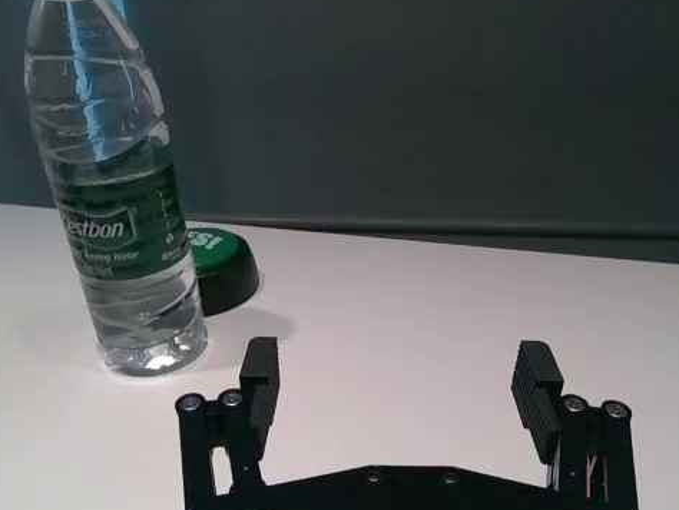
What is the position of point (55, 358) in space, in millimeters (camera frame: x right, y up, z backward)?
(-176, -65, -351)

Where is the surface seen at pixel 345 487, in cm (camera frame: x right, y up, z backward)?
(0.1, -4.6, -10.8)

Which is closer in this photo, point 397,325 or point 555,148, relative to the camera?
point 397,325

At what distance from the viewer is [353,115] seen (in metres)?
0.843

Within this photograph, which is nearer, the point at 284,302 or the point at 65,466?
the point at 65,466

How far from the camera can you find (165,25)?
2.820ft

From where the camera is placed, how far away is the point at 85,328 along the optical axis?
1.246 feet

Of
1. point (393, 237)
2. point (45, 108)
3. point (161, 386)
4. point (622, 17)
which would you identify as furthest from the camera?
point (393, 237)

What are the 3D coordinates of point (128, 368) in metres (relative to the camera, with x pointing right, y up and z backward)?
(-0.123, -0.066, -0.329)

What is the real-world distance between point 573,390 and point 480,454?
0.077 m

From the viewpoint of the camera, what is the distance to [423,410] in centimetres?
29.9

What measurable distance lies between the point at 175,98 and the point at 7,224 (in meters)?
0.430

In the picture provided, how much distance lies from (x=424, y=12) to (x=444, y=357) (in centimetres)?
56.4

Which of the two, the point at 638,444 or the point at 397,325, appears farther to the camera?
the point at 397,325

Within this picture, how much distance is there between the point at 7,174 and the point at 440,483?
2.449 feet

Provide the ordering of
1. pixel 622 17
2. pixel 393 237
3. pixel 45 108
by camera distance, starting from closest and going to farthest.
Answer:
pixel 45 108, pixel 622 17, pixel 393 237

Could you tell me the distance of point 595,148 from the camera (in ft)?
2.542

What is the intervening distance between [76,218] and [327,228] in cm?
57.0

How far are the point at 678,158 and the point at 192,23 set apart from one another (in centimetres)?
71.1

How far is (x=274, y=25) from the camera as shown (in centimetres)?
81.6

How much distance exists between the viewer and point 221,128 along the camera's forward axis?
91.3cm

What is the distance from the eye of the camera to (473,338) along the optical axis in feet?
1.172

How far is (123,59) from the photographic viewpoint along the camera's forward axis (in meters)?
0.264
